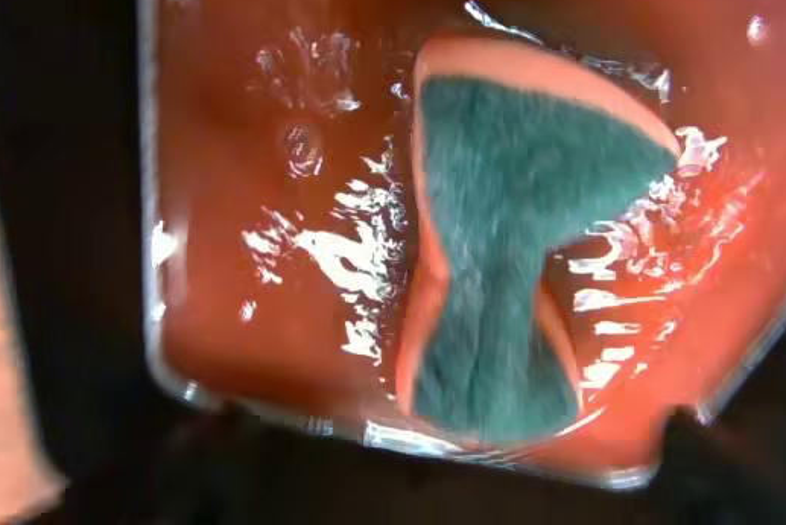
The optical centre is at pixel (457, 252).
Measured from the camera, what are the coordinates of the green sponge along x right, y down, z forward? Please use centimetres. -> [1.4, 0.3, 10.6]
